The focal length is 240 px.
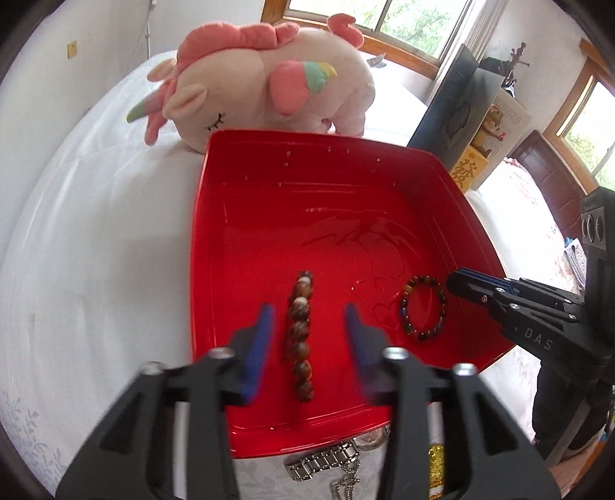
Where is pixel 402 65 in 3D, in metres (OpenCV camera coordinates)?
(0.747, -1.460, 1.332)

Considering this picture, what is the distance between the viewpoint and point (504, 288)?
12.3 centimetres

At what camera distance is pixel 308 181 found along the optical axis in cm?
25.1

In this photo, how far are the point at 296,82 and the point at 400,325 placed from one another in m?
0.247

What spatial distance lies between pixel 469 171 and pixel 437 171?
0.415ft

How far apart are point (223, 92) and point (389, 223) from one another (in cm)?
22.1

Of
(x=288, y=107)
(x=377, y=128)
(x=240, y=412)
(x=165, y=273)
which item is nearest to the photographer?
(x=240, y=412)

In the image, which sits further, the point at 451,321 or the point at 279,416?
the point at 451,321

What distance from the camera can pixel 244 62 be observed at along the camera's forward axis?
6.70 inches

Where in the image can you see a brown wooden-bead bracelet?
(300, 334)

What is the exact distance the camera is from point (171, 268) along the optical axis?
6.84 inches

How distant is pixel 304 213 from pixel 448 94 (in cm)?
23.4

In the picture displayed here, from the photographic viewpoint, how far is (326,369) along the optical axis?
0.523 feet

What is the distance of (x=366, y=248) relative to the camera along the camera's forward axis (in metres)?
0.228

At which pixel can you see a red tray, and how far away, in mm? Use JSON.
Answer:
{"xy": [215, 214], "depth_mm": 206}

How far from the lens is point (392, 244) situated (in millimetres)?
239

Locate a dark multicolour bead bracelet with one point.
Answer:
(422, 307)

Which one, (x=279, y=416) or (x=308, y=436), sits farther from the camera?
(x=279, y=416)

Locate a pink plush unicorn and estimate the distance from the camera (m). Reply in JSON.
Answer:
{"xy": [261, 80], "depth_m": 0.186}

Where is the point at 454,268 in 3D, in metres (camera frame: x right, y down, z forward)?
(0.162, 0.020, 0.226)

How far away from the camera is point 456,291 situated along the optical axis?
15.6cm
